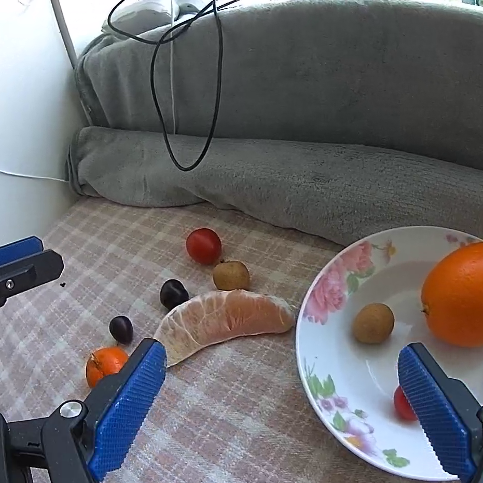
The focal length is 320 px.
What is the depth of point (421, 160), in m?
0.220
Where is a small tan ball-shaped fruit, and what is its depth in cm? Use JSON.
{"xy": [374, 322], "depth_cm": 19.2}
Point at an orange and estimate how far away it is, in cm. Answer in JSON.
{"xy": [478, 291], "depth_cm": 15.3}
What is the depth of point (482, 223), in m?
0.206
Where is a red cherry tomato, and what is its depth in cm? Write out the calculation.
Pixel: (204, 247)
Opposite edges: (185, 246), (221, 246)
Size in the image = 221 - 185 = 36 px
Physical size: about 3.2 cm
Depth = focal length * physical size / size in the image = 320 * 3.2 / 36 = 28.4 cm
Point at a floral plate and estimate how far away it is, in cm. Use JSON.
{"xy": [348, 378], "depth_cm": 17.6}
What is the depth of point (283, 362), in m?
0.210
